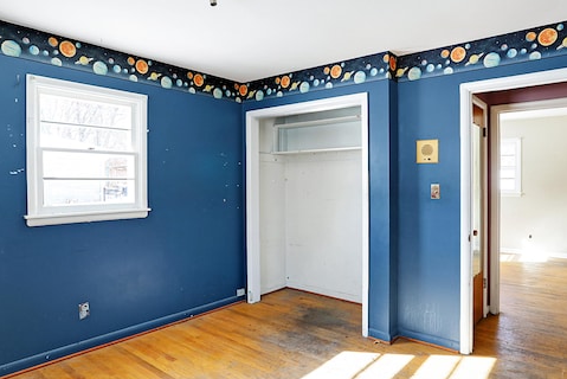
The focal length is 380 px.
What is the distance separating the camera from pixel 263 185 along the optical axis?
4642 millimetres

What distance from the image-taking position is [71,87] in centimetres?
305

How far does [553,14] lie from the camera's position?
2.41 metres

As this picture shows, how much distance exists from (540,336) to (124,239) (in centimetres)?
379

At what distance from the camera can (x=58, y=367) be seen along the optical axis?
114 inches

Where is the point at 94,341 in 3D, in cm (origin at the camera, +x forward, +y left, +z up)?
(320, 157, -126)

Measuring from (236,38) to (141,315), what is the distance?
2575 mm

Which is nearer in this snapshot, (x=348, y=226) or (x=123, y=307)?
(x=123, y=307)

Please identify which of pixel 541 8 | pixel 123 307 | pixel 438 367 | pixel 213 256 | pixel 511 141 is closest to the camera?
pixel 541 8

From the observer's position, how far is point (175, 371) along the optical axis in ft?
9.31

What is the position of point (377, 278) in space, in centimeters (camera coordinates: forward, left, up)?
(336, -84, -80)

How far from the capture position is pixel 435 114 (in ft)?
10.2

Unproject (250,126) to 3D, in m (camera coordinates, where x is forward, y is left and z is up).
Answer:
(4.31, 0.37, 0.72)

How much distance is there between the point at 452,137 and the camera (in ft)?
9.94

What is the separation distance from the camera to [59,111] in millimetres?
3054

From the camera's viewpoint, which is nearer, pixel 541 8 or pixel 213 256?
pixel 541 8

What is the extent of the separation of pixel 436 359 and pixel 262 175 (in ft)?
8.84

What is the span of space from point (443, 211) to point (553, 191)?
4973 mm

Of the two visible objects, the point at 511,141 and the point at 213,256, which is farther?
the point at 511,141

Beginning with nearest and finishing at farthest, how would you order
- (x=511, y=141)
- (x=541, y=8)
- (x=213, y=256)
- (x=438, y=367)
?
(x=541, y=8) < (x=438, y=367) < (x=213, y=256) < (x=511, y=141)

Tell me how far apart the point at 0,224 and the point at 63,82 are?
1.14m

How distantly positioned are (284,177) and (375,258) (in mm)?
1919

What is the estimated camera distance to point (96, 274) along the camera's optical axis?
3.23m
